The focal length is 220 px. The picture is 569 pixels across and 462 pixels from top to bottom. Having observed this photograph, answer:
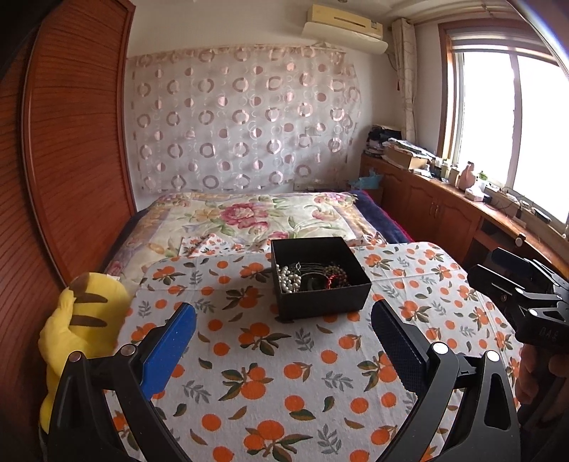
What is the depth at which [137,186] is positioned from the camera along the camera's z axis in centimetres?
182.6

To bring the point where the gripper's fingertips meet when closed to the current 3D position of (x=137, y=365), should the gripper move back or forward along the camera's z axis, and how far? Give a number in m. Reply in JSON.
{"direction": "back", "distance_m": 0.073}

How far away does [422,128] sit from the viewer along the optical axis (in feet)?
5.388

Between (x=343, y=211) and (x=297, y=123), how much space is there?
1.152m

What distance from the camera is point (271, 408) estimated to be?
0.608 feet

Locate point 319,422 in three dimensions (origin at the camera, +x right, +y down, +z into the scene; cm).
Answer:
(3.7, 18.9, 17.1)

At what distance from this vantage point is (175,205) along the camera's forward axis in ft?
3.941

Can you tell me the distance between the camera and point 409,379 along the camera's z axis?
0.207 feet

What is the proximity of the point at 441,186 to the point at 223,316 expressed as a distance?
1622 millimetres

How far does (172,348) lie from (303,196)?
55.38 inches

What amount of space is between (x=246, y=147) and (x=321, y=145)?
0.745m

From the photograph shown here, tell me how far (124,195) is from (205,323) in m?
1.125

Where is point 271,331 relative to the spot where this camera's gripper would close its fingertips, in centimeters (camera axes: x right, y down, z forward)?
(-1.7, 8.5, 14.7)

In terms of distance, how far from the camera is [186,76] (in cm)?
142.0

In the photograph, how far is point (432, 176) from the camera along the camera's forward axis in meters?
1.478

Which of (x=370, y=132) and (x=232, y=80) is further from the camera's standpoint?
(x=370, y=132)

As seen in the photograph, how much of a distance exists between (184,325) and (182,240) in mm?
923

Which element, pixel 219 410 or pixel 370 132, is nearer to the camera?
pixel 219 410

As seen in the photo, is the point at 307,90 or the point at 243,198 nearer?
the point at 243,198

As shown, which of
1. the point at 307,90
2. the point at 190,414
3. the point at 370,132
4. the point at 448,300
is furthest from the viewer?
the point at 370,132

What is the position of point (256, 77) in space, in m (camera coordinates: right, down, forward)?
(-0.250, -1.510, 1.578)

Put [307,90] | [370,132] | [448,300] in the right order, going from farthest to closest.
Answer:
[370,132] → [307,90] → [448,300]

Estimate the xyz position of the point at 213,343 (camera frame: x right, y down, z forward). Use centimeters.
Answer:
(-9.2, 13.2, 25.4)

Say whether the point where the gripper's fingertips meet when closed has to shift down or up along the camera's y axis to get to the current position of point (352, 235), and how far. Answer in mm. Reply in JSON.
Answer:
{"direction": "up", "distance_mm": 69}

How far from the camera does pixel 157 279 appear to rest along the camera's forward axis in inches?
13.63

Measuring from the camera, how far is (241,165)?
6.578ft

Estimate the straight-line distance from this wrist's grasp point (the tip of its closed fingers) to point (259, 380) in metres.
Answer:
0.153
